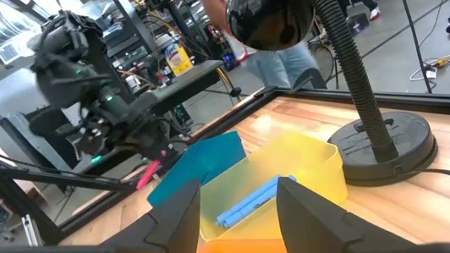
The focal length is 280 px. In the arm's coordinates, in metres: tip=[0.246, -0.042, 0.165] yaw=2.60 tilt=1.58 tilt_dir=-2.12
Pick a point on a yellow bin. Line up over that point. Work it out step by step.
Yellow bin: pixel (296, 154)
Going straight down, the gripper lands: below the image
Error right in the image ≈ 0.050 m
Error up in the image ≈ 0.293 m
Image right, in the arm's axes = (cos(yaw), sin(yaw)) = (cos(2.60), sin(2.60)) = (-0.857, 0.516)
Image up, in the arm's axes = (-sin(yaw), cos(yaw)) = (-0.516, -0.857)
Move = error right × image right + error up × image up = 0.050 × (-0.857, 0.516) + 0.293 × (-0.516, -0.857) = (-0.194, -0.225) m
Target = tip + move = (0.246, -0.042) + (-0.194, -0.225) = (0.052, -0.267) m
Length of the move = √((-0.194)² + (-0.225)²) = 0.297 m
Lined up before the move (within 0.02 m)? 0.297 ≥ 0.02, so no
